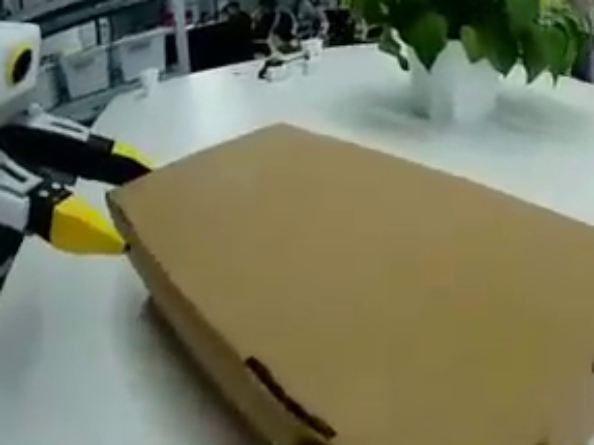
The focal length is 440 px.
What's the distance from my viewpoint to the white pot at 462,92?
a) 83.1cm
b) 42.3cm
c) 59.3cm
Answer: c
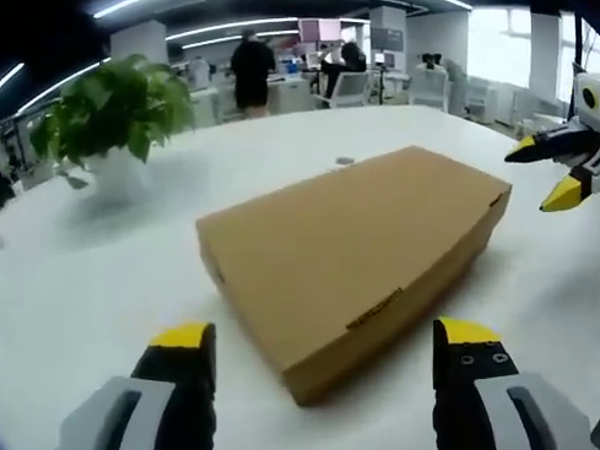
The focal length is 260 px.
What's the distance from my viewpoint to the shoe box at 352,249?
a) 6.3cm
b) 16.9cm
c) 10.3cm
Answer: b
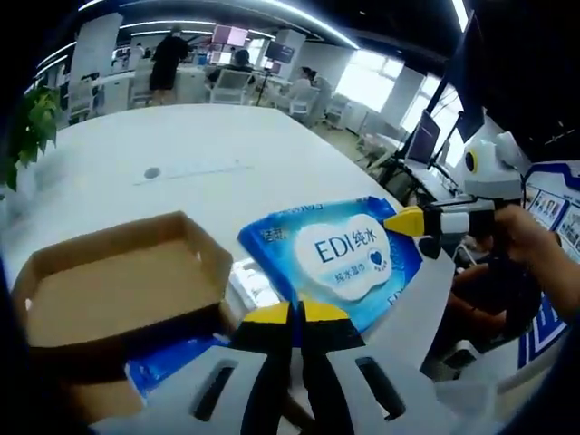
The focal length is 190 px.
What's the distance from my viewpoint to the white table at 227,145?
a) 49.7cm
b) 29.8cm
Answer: a
